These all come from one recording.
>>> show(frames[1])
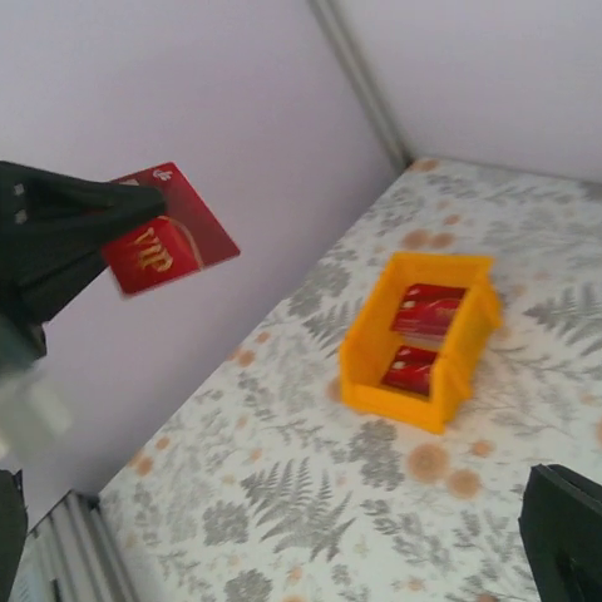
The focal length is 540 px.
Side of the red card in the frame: left.
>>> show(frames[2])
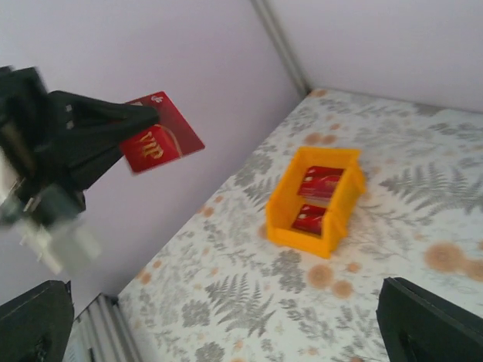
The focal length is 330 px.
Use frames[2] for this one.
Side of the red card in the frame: left.
